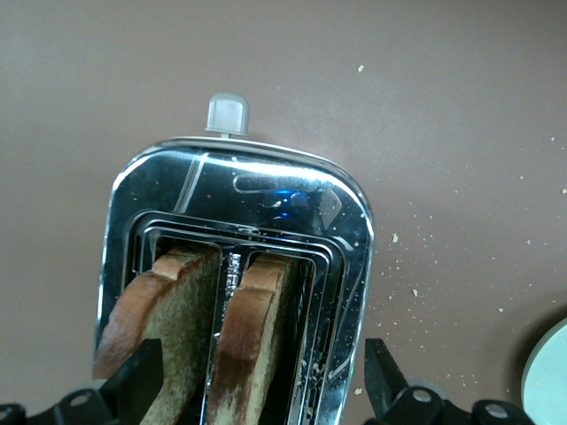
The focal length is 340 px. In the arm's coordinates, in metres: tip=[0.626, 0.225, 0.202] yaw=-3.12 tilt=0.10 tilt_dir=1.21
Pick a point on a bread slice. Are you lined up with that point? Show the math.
Bread slice: at (166, 305)
Where the gripper would land: (264, 346)
Offset right in the picture ≈ -0.049 m
Offset up in the picture ≈ 0.018 m
Picture right, in the arm's axes = (cos(yaw), sin(yaw)) = (cos(-3.12), sin(-3.12)) = (-1.000, -0.022)
Picture up, in the arm's axes = (-sin(yaw), cos(yaw)) = (0.022, -1.000)
Move = offset right * picture right + offset up * picture up = -0.049 * (-1.000, -0.022) + 0.018 * (0.022, -1.000) = (0.049, -0.017) m
New position = tip + move = (0.626, 0.225) + (0.049, -0.017) = (0.675, 0.208) m
Distance to move = sqrt(0.049^2 + (-0.017)^2) = 0.052 m
Lined up (within 0.02 m)? 0.052 >= 0.02, so no
